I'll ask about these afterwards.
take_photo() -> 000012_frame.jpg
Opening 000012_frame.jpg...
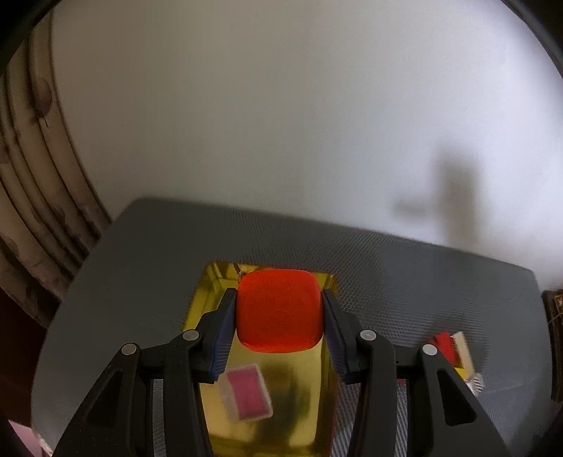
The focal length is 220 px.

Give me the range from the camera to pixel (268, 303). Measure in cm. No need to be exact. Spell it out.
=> Ten centimetres.
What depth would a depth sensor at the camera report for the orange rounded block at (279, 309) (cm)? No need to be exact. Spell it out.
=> Ten centimetres.
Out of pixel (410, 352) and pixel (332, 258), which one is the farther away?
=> Pixel (332, 258).
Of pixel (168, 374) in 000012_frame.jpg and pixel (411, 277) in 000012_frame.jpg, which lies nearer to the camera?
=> Pixel (168, 374) in 000012_frame.jpg.
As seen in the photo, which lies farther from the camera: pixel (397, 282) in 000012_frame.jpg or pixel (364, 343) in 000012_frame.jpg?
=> Pixel (397, 282) in 000012_frame.jpg.
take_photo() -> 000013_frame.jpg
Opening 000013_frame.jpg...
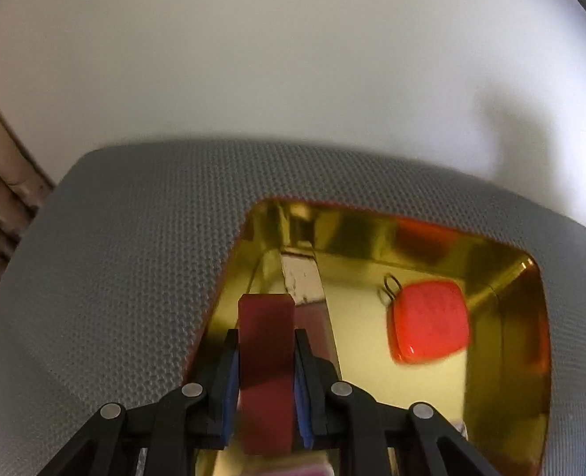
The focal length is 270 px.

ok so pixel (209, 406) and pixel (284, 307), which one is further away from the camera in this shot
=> Pixel (284, 307).
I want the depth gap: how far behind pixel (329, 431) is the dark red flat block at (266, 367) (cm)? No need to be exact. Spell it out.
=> Three centimetres.
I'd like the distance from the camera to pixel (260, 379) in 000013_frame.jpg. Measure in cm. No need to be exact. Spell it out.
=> Nine centimetres.
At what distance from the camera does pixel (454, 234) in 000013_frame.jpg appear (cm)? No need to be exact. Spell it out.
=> Fifteen centimetres.
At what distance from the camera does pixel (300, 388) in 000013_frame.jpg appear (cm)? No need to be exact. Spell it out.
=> Eight centimetres.
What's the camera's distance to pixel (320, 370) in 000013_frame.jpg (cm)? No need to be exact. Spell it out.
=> Eight centimetres.
